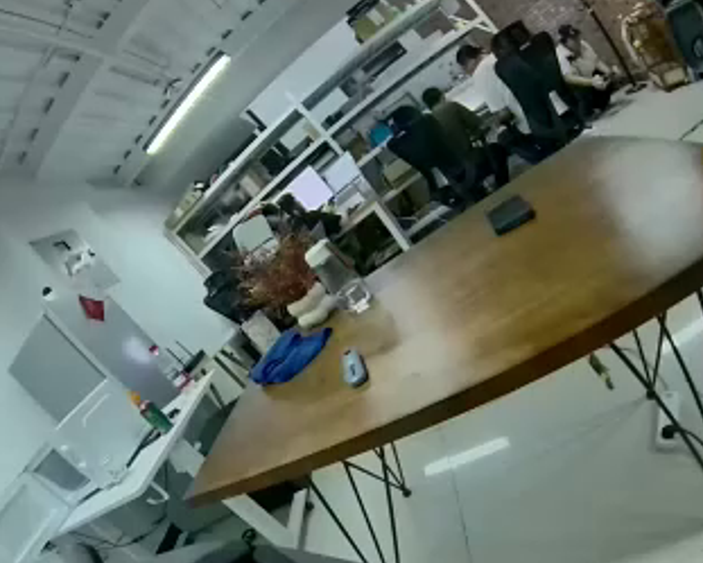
How far does the point at column 559, row 215 lie from the point of view of this shot? Tell me briefly.
I'd estimate 0.53 m.
How far away from the viewer does the point at column 48, row 141 sit? Tell me briefly.
2.05 m.
Work out how far the point at column 120, row 319 is from the camera's viewpoint. Tell me briefly.
1.65 m, roughly.
camera to the point at column 179, row 84 distance pls
Tell me briefly.
Somewhere near 2.62 m.
How much depth separates the point at column 272, row 534 from the point at column 30, row 204? Tell me briefly.
1.03 m, approximately.
Camera distance of the point at column 563, row 263? Tell me briefly.
About 0.42 m.
